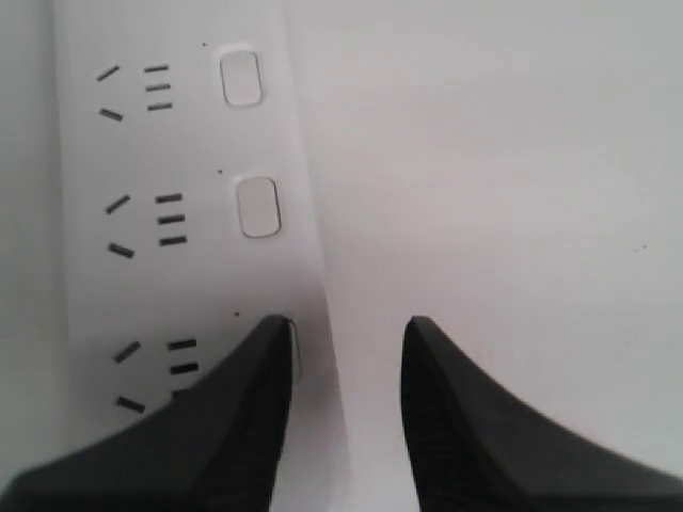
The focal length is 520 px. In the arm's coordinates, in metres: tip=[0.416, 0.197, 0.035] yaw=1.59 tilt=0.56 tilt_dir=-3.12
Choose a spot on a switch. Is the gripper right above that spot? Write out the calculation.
Switch: pixel (240, 74)
Spot straight below the gripper: (343, 373)
Error right in the image ≈ -0.034 m
Error up in the image ≈ 0.092 m
Image right, in the arm's axes = (cos(yaw), sin(yaw)) = (cos(1.59), sin(1.59)) = (-0.019, 1.000)
Image up, in the arm's axes = (-sin(yaw), cos(yaw)) = (-1.000, -0.019)
Move = error right × image right + error up × image up = -0.034 × (-0.019, 1.000) + 0.092 × (-1.000, -0.019) = (-0.091, -0.036) m
Goal = tip + move = (0.416, 0.197) + (-0.091, -0.036) = (0.325, 0.161) m
Length of the move = √((-0.091)² + (-0.036)²) = 0.098 m
Lined up (within 0.02 m)? 0.098 ≥ 0.02, so no
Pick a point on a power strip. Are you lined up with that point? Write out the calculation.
Power strip: pixel (190, 239)
Spot straight below the gripper: (343, 373)
Error right in the image ≈ -0.045 m
Error up in the image ≈ 0.038 m
Image right, in the arm's axes = (cos(yaw), sin(yaw)) = (cos(1.59), sin(1.59)) = (-0.019, 1.000)
Image up, in the arm's axes = (-sin(yaw), cos(yaw)) = (-1.000, -0.019)
Move = error right × image right + error up × image up = -0.045 × (-0.019, 1.000) + 0.038 × (-1.000, -0.019) = (-0.037, -0.046) m
Goal = tip + move = (0.416, 0.197) + (-0.037, -0.046) = (0.379, 0.151) m
Length of the move = √((-0.037)² + (-0.046)²) = 0.059 m
Lined up (within 0.02 m)? 0.059 ≥ 0.02, so no
